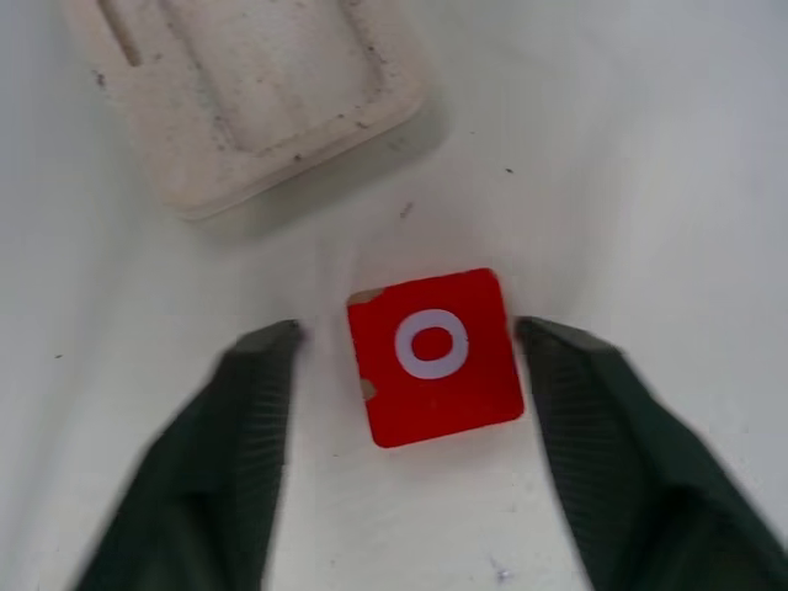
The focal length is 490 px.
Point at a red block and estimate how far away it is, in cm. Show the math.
Location: (431, 337)
Opposite edges: (419, 281), (451, 433)
Size in pixels = √((451 − 419)² + (433 − 281)²) = 155 px
Physical size ≈ 3.2 cm
Distance from the camera = focal length × physical size / size in pixels = 490 × 3.2 / 155 = 10.1 cm
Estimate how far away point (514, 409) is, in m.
0.10
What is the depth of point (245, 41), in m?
0.11
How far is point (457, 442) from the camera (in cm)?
11.0
